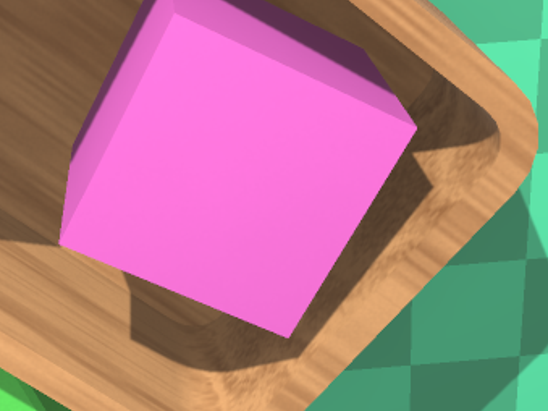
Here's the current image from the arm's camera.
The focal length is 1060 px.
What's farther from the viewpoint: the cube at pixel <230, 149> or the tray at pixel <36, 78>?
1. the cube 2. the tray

2

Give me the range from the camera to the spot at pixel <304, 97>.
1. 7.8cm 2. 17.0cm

2

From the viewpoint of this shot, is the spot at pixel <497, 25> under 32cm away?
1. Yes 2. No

1

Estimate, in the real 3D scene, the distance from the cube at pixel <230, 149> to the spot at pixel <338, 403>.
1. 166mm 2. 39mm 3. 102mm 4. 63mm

3

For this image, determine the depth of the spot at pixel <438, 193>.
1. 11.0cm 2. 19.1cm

2

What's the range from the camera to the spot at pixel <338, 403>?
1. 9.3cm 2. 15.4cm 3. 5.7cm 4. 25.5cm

4

